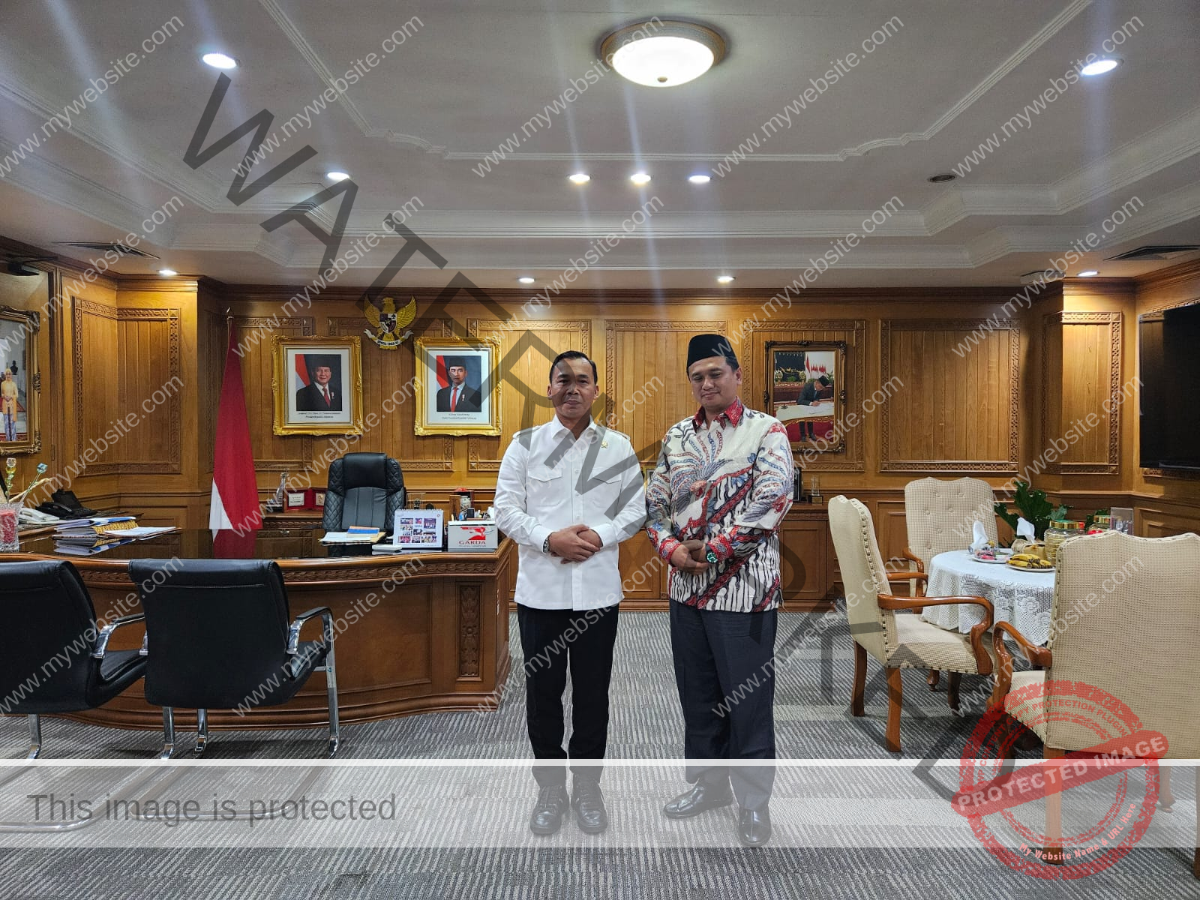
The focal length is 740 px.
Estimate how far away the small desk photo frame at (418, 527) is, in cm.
374.2
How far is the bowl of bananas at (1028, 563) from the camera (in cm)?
348.3
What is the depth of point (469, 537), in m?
3.69
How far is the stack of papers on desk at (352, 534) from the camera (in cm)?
396.3
